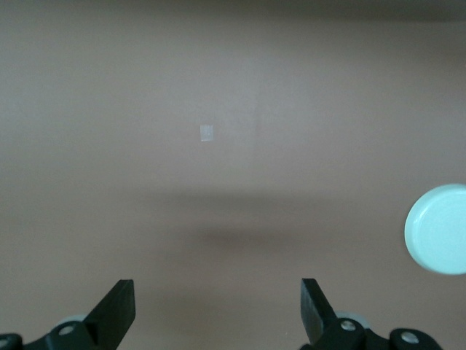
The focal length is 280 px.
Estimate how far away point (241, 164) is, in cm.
54.3
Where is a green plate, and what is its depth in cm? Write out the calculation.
Location: (438, 230)
Edges: (435, 188), (435, 271)
Span in the image = 271 - 188 = 83 px
Real span ≈ 16.2 cm
Depth = focal length × real span / span in the image = 280 × 16.2 / 83 = 54.7 cm
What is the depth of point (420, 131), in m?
0.53
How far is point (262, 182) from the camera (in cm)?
54.7
